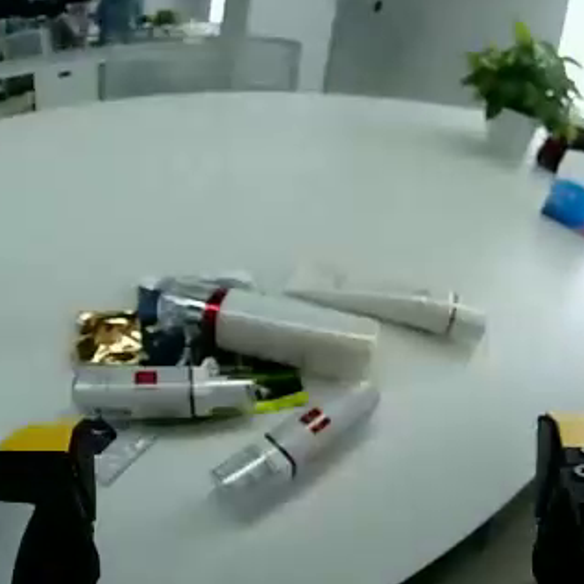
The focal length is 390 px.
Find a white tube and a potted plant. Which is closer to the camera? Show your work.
White tube: pixel (438, 313), depth: about 32.7 cm
Potted plant: pixel (525, 87), depth: about 80.9 cm
Depths: 32.7 < 80.9
Answer: white tube
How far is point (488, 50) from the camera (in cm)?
89.7
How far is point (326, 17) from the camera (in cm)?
256.9
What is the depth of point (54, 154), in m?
0.597
